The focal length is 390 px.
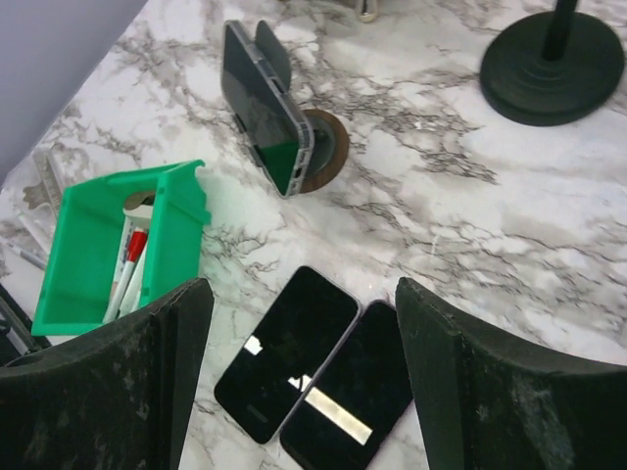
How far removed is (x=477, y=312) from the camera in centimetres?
30.3

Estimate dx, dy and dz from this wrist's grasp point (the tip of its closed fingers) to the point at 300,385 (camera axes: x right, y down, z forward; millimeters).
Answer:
(-8, 103, 170)

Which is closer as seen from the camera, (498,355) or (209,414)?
(498,355)

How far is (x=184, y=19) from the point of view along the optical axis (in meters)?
0.519

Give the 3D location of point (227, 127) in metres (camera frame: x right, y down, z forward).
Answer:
(-0.101, -0.126, 0.437)

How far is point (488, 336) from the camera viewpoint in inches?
3.42

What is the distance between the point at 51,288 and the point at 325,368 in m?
0.255

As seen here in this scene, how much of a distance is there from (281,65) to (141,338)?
236mm

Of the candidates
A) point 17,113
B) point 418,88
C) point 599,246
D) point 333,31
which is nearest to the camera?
point 599,246

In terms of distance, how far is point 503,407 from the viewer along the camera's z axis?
0.063m

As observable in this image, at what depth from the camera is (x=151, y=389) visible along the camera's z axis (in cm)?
9.6

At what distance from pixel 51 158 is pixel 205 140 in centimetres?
24.1

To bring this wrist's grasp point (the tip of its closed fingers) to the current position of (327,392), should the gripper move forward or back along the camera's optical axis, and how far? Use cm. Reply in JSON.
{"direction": "forward", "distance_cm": 16.2}

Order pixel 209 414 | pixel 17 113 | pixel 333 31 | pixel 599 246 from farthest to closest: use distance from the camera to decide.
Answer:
pixel 17 113
pixel 333 31
pixel 209 414
pixel 599 246

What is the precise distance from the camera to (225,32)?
1.054 ft

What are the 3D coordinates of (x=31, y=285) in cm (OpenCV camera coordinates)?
(-34.2, 5.7, 45.6)

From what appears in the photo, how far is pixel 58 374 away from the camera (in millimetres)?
63

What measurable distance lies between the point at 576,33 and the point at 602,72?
0.043 meters

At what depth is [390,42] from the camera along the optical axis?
0.405 meters

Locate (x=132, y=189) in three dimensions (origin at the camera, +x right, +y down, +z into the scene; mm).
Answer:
(-197, -52, 409)

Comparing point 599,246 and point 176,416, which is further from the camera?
point 599,246

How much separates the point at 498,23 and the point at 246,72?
10.13 inches

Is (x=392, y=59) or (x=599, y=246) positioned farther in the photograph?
(x=392, y=59)

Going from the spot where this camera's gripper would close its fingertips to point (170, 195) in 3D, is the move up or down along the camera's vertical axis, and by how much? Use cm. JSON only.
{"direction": "up", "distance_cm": 5.7}

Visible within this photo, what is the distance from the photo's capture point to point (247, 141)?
344mm

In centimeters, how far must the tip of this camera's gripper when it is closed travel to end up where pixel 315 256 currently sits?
20.9

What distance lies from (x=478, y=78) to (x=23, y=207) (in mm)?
539
